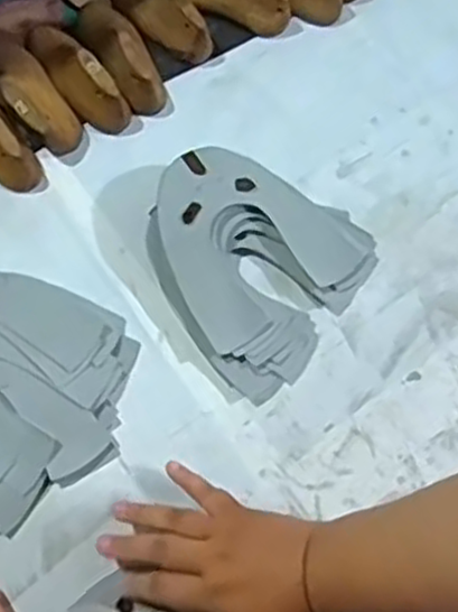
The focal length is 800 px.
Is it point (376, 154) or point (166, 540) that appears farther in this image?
point (376, 154)

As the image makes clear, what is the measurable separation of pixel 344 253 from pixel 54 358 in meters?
0.262

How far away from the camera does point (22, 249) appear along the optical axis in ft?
2.326

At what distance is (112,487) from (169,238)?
0.669ft

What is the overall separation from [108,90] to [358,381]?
341 mm

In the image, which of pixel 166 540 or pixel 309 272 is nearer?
pixel 166 540

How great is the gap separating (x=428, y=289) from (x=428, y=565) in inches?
11.81

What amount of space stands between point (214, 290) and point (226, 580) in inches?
8.99

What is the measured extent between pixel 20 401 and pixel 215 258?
0.193 metres

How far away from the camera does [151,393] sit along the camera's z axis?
0.662 m

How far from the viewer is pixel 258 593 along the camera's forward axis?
1.819 feet

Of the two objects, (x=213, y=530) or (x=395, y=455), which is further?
(x=395, y=455)

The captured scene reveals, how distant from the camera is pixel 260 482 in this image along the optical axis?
63.3 cm

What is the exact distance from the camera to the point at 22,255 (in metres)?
0.707

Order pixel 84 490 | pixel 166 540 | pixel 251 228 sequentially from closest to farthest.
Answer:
pixel 166 540, pixel 84 490, pixel 251 228

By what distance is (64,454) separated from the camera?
0.625 m

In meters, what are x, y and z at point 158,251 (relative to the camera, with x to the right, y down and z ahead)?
(-0.060, -0.047, 0.681)

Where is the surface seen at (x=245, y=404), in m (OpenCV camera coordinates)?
(0.014, 0.079, 0.656)

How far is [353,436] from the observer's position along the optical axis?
2.126 ft

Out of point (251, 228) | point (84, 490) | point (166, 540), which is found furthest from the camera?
point (251, 228)

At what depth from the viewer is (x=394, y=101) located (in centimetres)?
77.6

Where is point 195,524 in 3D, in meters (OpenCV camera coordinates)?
(-0.023, 0.154, 0.575)

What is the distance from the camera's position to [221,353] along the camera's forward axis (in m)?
0.658
